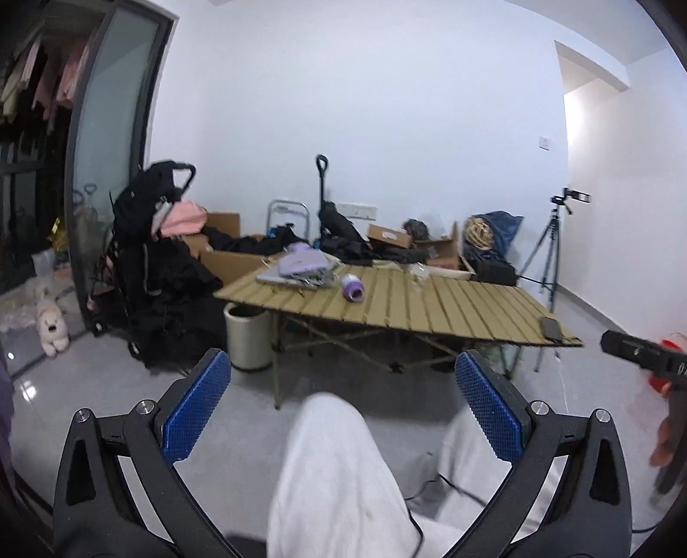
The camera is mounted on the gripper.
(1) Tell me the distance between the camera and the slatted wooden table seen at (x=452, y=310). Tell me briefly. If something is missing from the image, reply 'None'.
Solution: It's about 76.8 cm away.
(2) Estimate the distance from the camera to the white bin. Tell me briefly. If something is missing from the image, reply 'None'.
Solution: 104.3 cm or so.
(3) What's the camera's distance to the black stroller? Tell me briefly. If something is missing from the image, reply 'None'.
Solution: Maybe 92.4 cm.
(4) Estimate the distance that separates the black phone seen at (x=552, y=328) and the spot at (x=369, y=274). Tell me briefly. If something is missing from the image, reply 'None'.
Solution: Roughly 71.3 cm in a straight line.
